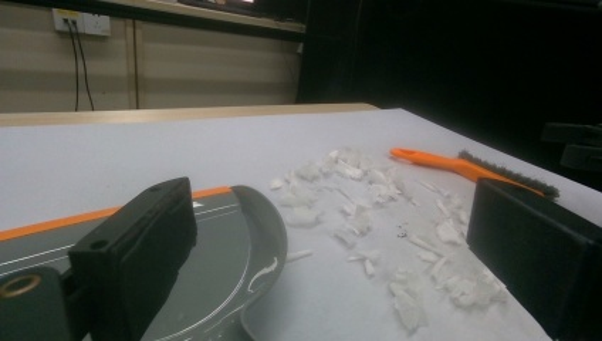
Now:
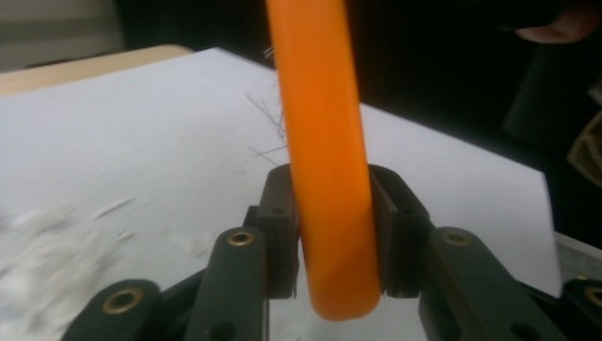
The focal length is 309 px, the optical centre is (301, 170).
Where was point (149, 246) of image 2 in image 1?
[407, 183]
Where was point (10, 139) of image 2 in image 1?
[324, 131]
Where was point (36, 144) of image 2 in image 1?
[335, 135]
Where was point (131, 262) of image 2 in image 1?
[402, 185]
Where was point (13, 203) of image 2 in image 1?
[342, 154]
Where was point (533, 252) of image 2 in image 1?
out of view
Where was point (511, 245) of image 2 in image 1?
out of view
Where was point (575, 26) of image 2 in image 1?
out of view
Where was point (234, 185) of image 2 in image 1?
[439, 173]
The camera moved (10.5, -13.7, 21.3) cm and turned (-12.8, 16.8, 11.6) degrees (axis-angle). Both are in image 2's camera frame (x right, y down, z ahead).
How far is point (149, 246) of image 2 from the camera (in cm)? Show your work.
Same point in image 1: (407, 183)
Lens distortion: small
Without the rotation = (407, 183) rotated by (12.8, -16.8, -11.6) degrees = (307, 102)
Parallax in x = 307 - 149 = 158 px
Pixels from centre = 307 - 301 = 6 px
Depth = (focal length * move right - pixels from centre * move ahead) / parallax = (309 * 10.5 - 6 * 21.3) / 158 = (3244.5 - 127.8) / 158 = 3116.7 / 158 = 19.7 cm
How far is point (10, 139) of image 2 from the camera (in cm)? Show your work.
Same point in image 1: (324, 131)
Lens distortion: small
Without the rotation = (324, 131) rotated by (12.8, -16.8, -11.6) degrees = (215, 61)
Parallax in x = 215 - 10 = 205 px
Pixels from centre = 215 - 301 = -86 px
Depth = (focal length * move right - pixels from centre * move ahead) / parallax = (309 * 10.5 - (-86) * 21.3) / 205 = (3244.5 - (-1831.8)) / 205 = 5076.3 / 205 = 24.8 cm
